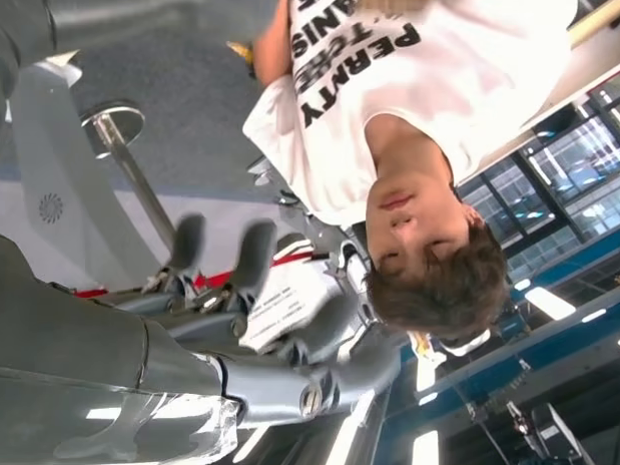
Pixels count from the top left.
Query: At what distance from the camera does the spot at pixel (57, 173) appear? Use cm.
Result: 129.8 cm from the camera.
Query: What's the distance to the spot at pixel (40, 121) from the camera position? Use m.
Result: That's 1.333 m.
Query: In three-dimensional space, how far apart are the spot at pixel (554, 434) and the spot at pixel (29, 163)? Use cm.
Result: My estimate is 218.3 cm.
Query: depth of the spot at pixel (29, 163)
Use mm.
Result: 1326 mm from the camera.
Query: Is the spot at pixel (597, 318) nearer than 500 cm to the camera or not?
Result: Yes
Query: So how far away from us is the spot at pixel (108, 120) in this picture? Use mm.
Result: Depth: 1871 mm.
